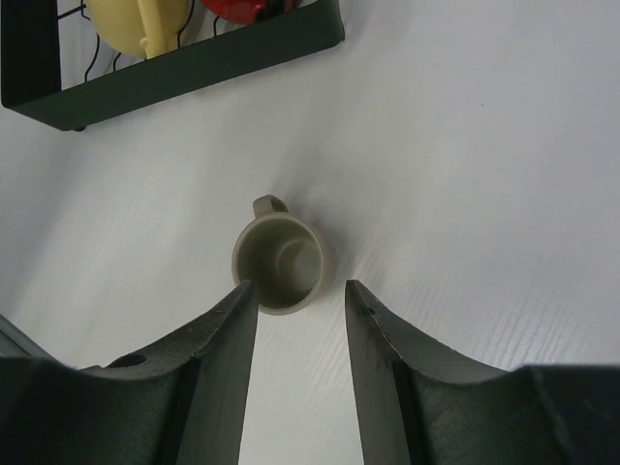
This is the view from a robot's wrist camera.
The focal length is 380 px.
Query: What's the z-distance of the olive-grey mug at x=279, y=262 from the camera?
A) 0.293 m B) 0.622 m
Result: A
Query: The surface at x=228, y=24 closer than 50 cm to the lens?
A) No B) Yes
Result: B
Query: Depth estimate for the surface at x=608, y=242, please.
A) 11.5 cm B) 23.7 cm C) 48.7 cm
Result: B
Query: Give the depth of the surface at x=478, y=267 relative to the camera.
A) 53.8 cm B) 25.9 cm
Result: B
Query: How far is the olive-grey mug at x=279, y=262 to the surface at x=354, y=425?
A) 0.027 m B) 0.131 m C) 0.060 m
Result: B
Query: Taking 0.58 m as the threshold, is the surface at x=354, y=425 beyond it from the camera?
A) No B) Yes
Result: A
